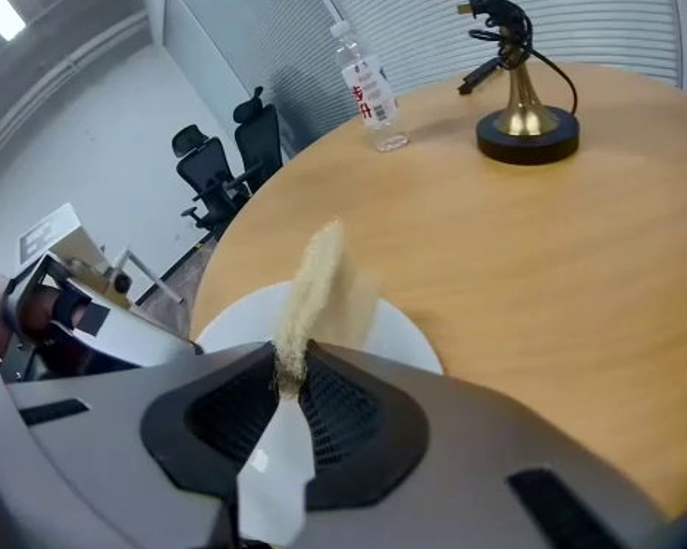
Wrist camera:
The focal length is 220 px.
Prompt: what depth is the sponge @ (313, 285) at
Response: 12 cm

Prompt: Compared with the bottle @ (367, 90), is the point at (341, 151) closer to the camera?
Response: nope

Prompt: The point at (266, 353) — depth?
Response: 9 cm

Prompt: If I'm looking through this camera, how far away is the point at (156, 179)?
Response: 183 cm

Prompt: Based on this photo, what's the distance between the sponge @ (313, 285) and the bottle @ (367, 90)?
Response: 34 cm

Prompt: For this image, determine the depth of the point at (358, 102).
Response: 30 cm

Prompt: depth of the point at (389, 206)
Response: 26 cm

